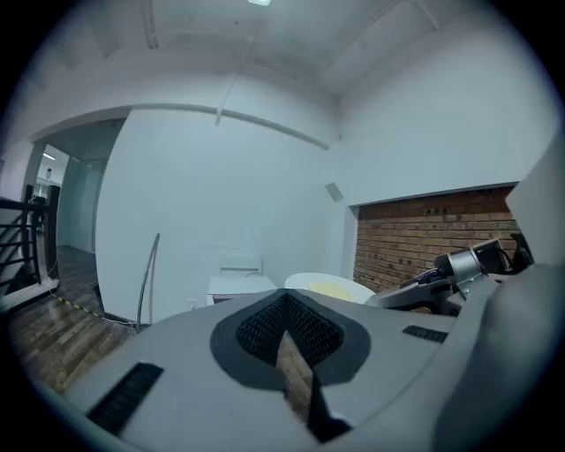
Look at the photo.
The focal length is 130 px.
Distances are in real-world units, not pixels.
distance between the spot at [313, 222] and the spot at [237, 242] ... 750 millimeters
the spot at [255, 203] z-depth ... 1088 millimeters
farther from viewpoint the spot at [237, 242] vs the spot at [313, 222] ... the spot at [313, 222]
